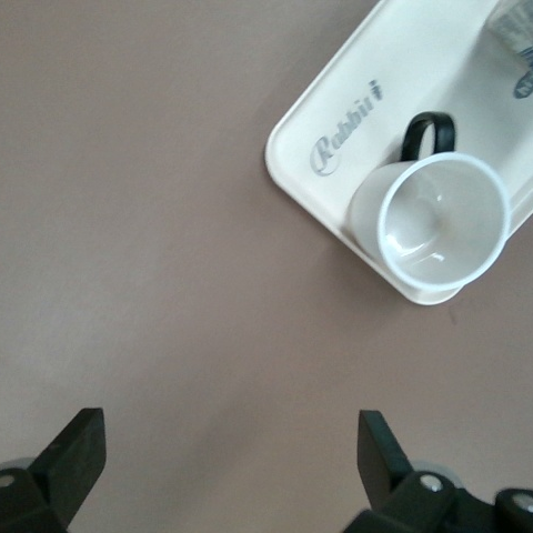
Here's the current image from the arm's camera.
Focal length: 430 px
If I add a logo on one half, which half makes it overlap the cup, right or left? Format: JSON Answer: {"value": "right"}
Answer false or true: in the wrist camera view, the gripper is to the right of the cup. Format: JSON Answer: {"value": "false"}
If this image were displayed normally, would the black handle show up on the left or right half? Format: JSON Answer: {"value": "right"}
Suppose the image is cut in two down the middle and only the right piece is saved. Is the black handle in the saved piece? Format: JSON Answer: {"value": "yes"}
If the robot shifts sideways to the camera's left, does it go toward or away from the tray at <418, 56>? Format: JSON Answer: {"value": "away from"}
